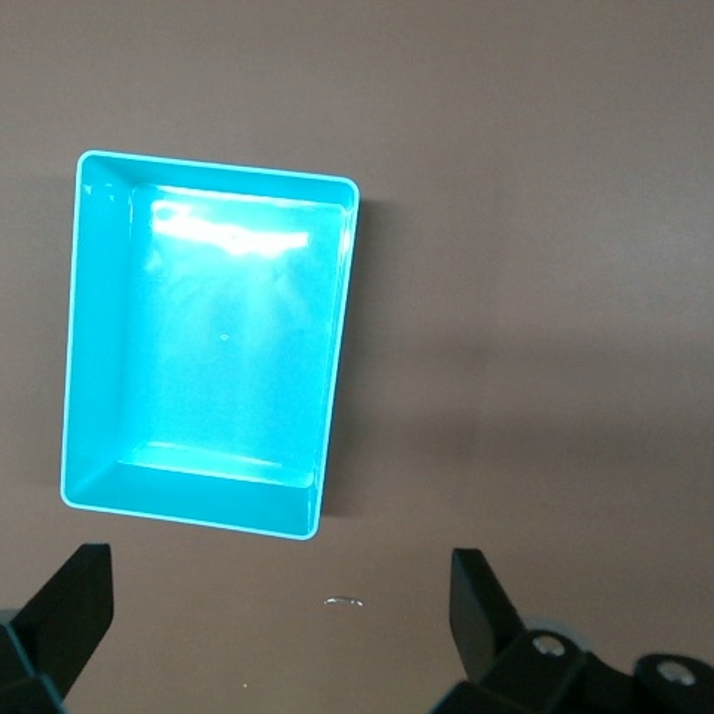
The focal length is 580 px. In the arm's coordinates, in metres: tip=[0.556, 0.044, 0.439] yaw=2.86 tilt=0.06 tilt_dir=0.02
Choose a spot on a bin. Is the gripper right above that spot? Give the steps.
Bin: pixel (217, 168)
Going straight down, the gripper lands at: (329, 392)
Error right in the picture ≈ -0.090 m
Error up in the picture ≈ 0.190 m
Picture right, in the arm's axes = (cos(yaw), sin(yaw)) = (cos(2.86), sin(2.86)) = (-0.961, 0.278)
Picture up, in the arm's axes = (-sin(yaw), cos(yaw)) = (-0.278, -0.961)
Move = error right × picture right + error up × picture up = -0.090 × (-0.961, 0.278) + 0.190 × (-0.278, -0.961) = (0.034, -0.208) m
New position = tip + move = (0.556, 0.044) + (0.034, -0.208) = (0.590, -0.164) m
Distance to move = √(0.034² + (-0.208)²) = 0.211 m
Lined up (within 0.02 m)? 0.211 ≥ 0.02, so no
